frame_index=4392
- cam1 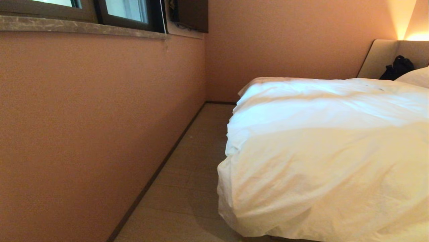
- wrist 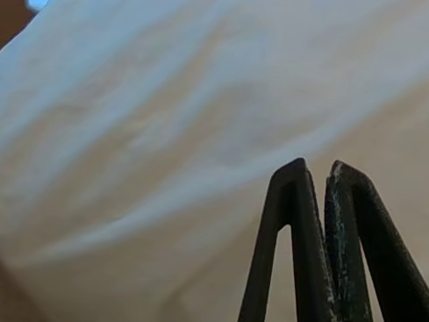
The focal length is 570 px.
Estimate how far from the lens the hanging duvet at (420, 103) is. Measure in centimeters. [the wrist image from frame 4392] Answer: Approx. 44.4 cm.
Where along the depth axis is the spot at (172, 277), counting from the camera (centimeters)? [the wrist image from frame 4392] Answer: Approx. 53.7 cm.
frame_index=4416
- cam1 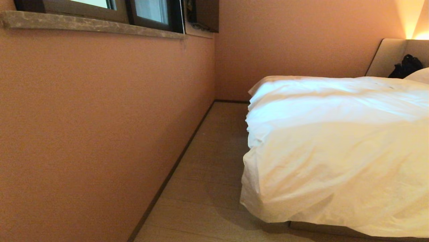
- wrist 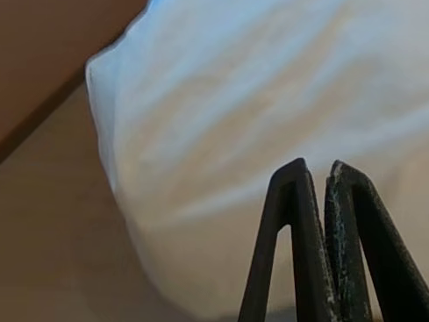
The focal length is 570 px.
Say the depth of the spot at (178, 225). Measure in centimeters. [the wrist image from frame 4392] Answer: Approx. 51.3 cm.
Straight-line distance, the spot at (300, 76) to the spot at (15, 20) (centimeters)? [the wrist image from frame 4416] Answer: Approx. 114.0 cm.
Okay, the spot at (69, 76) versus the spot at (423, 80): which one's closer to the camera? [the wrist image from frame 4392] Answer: The spot at (423, 80).
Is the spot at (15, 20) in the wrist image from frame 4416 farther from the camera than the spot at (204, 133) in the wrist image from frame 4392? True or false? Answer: True.
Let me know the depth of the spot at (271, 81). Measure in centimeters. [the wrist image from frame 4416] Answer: Approx. 56.0 cm.
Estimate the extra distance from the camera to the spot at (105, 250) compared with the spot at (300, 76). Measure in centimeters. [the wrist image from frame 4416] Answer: Approx. 59.7 cm.
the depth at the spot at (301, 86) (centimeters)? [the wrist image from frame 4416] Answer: Approx. 55.0 cm.
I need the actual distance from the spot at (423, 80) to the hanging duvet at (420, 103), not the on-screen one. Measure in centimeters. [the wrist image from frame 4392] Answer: Approx. 2.0 cm.
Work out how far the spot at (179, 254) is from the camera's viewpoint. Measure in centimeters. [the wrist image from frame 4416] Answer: Approx. 63.0 cm.
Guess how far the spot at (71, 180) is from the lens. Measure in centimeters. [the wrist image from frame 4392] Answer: Approx. 54.5 cm.
